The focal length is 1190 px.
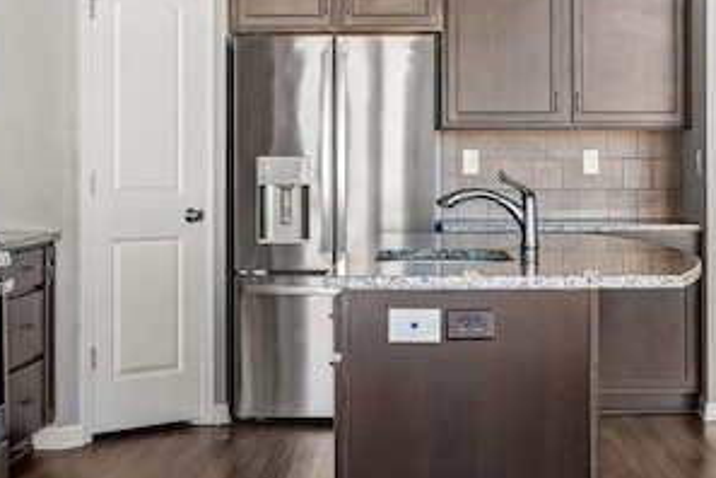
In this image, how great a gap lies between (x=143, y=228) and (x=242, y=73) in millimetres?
851

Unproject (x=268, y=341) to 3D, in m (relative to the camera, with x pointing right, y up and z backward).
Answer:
(-0.41, -0.47, -5.60)

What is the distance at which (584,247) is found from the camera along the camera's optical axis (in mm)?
3788

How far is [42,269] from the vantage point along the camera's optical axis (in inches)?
197

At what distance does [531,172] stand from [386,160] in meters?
1.07

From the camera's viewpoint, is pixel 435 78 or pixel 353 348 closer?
pixel 353 348

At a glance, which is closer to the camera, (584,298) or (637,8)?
(584,298)

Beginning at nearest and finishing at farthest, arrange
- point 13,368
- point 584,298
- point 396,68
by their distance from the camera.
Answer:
1. point 584,298
2. point 13,368
3. point 396,68

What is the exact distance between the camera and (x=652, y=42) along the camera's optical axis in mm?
5890

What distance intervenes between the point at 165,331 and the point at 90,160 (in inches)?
33.1

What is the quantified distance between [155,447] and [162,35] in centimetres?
182

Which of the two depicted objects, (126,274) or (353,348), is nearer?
(353,348)

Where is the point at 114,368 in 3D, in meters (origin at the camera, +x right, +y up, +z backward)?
(-1.06, -0.56, -5.37)

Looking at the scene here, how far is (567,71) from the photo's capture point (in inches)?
234

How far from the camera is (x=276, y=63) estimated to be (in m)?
5.58

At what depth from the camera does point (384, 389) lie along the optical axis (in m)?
2.89

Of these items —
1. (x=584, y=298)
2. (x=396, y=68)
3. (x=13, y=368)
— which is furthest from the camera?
(x=396, y=68)

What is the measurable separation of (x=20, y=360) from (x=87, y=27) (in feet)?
4.80

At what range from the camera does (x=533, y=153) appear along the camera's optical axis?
20.7ft

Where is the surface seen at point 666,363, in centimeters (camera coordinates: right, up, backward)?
(149, -60, -568)

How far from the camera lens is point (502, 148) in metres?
6.32

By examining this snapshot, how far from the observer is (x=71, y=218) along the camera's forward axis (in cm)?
522

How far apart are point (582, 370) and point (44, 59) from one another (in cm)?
321
